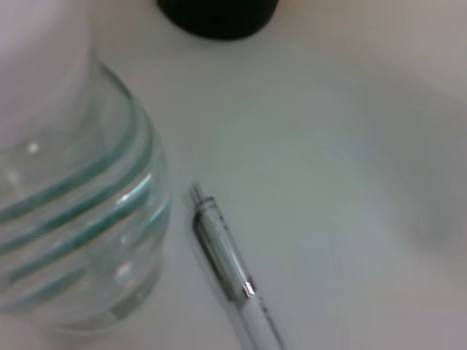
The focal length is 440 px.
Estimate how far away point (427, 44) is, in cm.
30.6
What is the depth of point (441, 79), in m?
0.295
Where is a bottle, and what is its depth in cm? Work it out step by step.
Position in the image: (221, 20)
Endpoints: (171, 20), (269, 20)
Size in pixels = 269 - 171 = 98 px
Real size: about 6.0 cm
Distance from the camera = focal length * real size / size in pixels = 440 * 6.0 / 98 = 26.9 cm
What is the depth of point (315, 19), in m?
0.299
